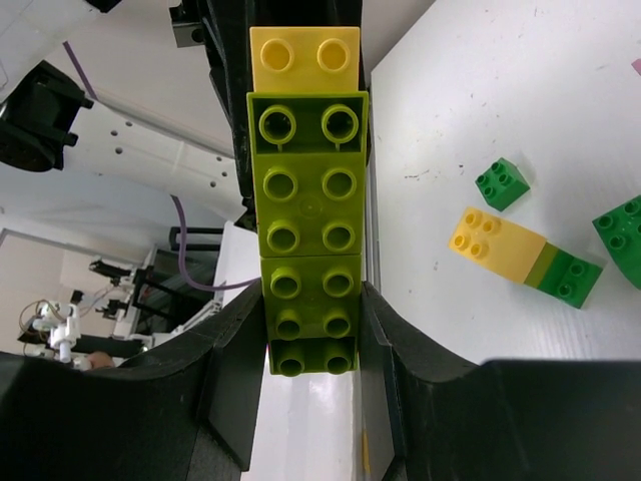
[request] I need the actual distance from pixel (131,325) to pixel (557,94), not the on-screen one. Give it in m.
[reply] 2.929
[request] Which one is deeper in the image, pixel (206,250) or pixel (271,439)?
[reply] pixel (206,250)
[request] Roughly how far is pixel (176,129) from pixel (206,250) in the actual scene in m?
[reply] 0.868
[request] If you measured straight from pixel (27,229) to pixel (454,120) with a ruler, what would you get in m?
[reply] 3.260
